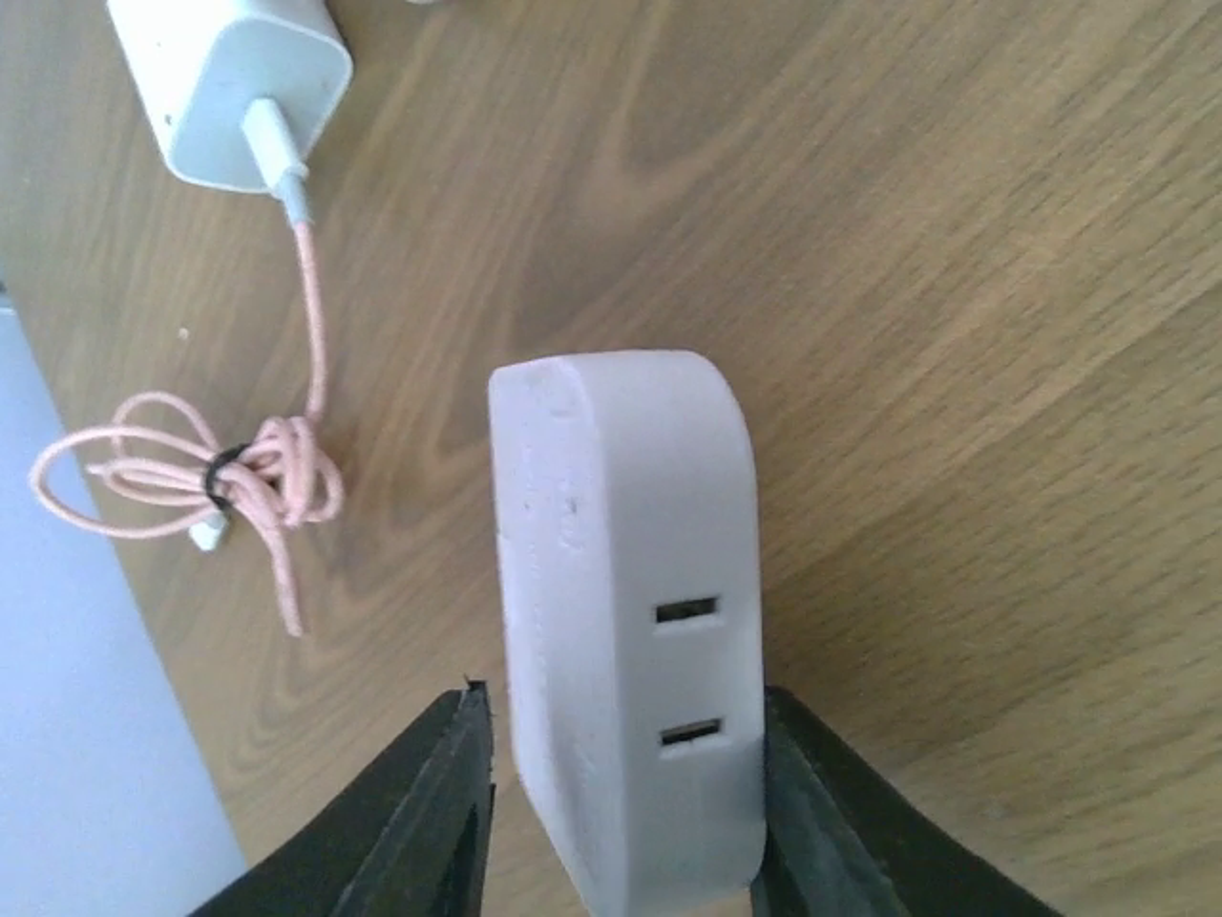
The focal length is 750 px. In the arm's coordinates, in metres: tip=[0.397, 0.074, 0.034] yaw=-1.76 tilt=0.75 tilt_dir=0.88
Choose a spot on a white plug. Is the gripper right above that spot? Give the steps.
White plug: pixel (205, 58)
Spot straight below the gripper: (614, 735)
Gap right in the picture: about -0.087 m
Gap up in the picture: about 0.102 m
Picture right, in the arm's axes = (cos(yaw), sin(yaw)) = (cos(-1.76), sin(-1.76)) = (-0.188, -0.982)
Picture up, in the arm's axes = (-sin(yaw), cos(yaw)) = (0.982, -0.188)
Move = gap right * picture right + gap up * picture up = -0.087 * (-0.188, -0.982) + 0.102 * (0.982, -0.188) = (0.117, 0.066) m
New position = tip + move = (0.397, 0.074) + (0.117, 0.066) = (0.514, 0.140) m
Length of the move = sqrt(0.117^2 + 0.066^2) = 0.134 m
Lined up (within 0.02 m)? 0.134 >= 0.02, so no
